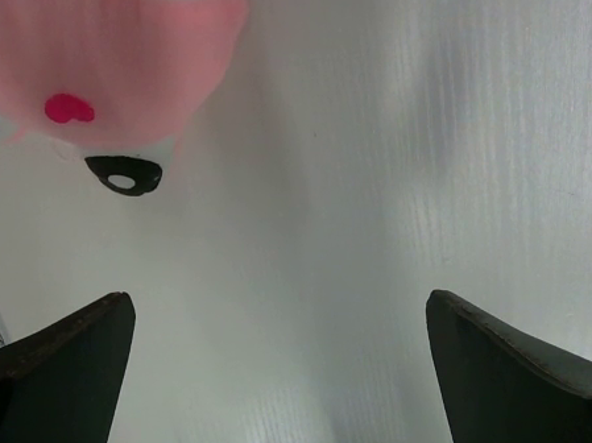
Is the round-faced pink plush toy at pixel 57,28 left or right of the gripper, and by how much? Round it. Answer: Left: 6 cm
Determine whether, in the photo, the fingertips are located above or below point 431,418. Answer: Above
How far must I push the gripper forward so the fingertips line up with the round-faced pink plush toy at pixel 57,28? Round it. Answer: Approx. 5 cm
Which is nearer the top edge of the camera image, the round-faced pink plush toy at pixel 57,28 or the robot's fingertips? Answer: The round-faced pink plush toy at pixel 57,28
